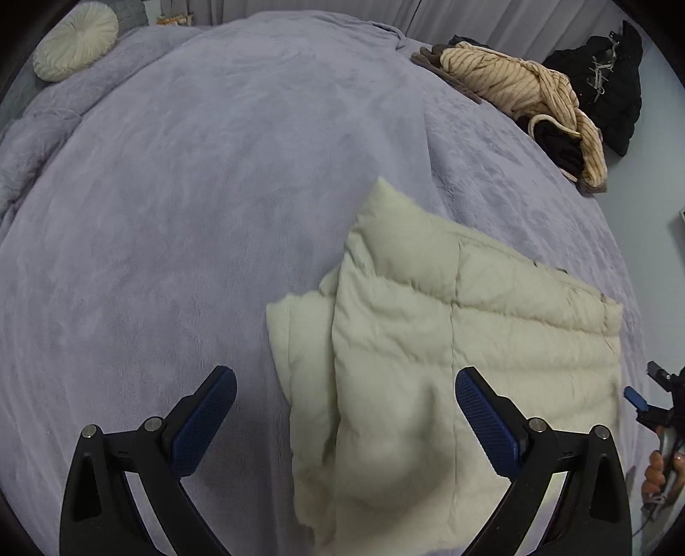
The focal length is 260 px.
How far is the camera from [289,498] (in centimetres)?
13.7

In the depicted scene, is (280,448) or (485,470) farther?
(280,448)

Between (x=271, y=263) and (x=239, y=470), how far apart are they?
0.503ft

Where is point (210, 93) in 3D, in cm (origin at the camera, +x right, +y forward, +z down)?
(-19.3, 26.0, -28.3)

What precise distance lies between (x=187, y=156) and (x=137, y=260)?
123 mm

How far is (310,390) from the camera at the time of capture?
14.1 cm

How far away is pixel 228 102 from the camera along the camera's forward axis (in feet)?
0.837

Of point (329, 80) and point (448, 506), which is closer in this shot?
point (448, 506)

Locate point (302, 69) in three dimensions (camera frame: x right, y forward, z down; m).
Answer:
(-0.070, 0.318, -0.365)

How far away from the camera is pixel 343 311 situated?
135 millimetres

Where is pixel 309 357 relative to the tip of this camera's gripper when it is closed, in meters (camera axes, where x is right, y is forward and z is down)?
(-0.020, 0.016, 0.003)

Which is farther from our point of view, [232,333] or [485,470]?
[232,333]

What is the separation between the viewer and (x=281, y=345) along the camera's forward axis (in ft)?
0.491

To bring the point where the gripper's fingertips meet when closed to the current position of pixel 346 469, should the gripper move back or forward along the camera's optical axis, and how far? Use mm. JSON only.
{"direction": "back", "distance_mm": 21}

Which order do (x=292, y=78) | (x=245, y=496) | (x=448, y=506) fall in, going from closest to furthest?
(x=448, y=506)
(x=245, y=496)
(x=292, y=78)

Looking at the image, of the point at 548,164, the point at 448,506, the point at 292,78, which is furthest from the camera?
the point at 548,164

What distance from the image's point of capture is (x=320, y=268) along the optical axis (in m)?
0.204

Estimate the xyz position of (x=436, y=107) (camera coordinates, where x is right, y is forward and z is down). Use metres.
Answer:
(0.184, 0.411, -0.369)

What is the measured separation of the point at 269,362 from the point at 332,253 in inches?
3.85

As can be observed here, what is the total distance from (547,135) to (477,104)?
0.731ft

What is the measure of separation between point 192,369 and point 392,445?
0.136m

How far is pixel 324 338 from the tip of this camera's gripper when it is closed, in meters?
0.023

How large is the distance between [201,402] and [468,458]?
0.433 feet

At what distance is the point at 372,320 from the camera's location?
0.444 feet

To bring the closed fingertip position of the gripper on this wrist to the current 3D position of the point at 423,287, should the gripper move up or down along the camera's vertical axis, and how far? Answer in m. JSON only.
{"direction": "up", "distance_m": 0.037}

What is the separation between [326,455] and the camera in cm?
13.0

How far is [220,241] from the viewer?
0.189 metres
